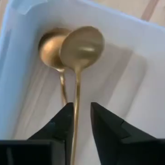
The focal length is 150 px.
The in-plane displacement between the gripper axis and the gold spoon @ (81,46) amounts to 0.000 m left and 0.042 m up.
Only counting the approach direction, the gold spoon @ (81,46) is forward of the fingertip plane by 0.033 m.
